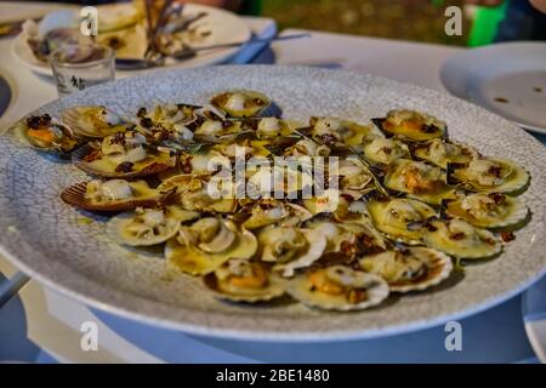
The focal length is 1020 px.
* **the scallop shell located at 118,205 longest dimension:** 8.1 centimeters
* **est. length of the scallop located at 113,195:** 7.9 centimeters
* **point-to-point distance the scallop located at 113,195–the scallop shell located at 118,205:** 1.2 centimeters
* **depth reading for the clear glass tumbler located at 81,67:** 91.7 centimeters
